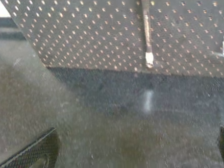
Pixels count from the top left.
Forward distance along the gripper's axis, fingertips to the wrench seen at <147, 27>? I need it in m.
0.258m
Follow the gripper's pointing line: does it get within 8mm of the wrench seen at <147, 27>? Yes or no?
no
